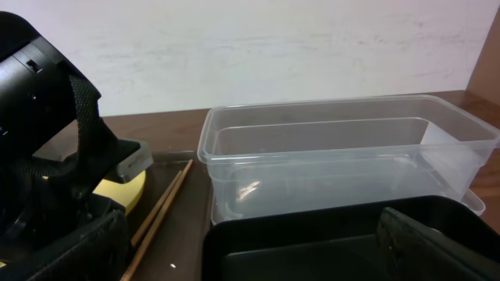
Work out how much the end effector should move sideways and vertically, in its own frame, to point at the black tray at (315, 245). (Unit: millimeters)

Right by 70 mm, down by 141 mm.

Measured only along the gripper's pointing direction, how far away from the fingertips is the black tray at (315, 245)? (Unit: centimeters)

Roughly 12.4 cm.

